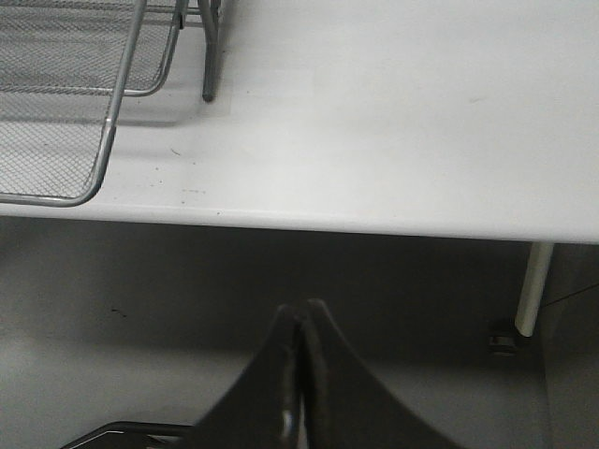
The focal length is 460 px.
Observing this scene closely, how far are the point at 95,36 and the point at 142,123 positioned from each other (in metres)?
0.106

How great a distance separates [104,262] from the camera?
112.9 cm

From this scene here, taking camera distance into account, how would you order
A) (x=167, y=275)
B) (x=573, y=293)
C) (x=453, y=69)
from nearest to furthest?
(x=453, y=69)
(x=573, y=293)
(x=167, y=275)

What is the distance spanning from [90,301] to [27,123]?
77.6 centimetres

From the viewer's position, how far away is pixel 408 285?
3.510ft

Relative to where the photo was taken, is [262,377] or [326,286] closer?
[262,377]

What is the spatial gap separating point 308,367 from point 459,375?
3.357 feet

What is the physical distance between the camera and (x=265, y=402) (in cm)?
7.1

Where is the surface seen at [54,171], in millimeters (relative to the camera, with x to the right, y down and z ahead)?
(-210, -37, 404)

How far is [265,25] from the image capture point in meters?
0.452

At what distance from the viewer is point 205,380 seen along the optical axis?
1.023 meters

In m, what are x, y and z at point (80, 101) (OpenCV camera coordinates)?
(-0.200, -0.104, 0.429)

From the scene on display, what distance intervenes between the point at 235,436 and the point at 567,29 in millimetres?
498

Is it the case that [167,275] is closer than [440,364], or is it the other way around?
[440,364]

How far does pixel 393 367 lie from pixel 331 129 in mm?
750

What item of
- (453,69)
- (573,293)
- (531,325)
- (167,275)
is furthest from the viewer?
(167,275)

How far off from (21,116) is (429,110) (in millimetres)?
370

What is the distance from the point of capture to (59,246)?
3.773 feet

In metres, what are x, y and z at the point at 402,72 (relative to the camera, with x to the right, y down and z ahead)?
(0.098, -0.130, 0.425)

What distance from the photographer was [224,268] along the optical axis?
110.4cm

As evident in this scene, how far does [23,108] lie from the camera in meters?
0.429

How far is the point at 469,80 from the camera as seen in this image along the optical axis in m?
0.418
